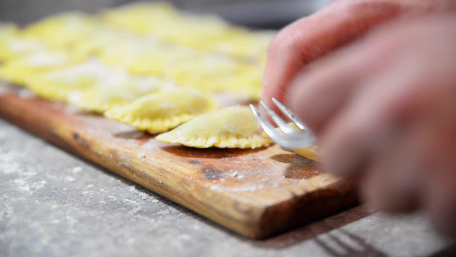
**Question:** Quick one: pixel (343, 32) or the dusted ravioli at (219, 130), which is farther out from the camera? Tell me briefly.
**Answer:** The more distant is the dusted ravioli at (219, 130).

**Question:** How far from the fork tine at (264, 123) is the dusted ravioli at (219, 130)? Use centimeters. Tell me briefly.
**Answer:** Roughly 6.2 cm.

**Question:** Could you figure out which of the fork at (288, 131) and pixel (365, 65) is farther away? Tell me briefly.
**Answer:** That would be the fork at (288, 131).

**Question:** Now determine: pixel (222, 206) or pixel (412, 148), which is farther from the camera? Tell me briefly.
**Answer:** Pixel (222, 206) lies farther out.

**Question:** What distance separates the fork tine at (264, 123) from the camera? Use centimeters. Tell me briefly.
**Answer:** Around 45.5 cm.

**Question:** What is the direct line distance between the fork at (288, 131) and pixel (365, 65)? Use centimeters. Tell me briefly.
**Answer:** The distance is about 8.8 cm.

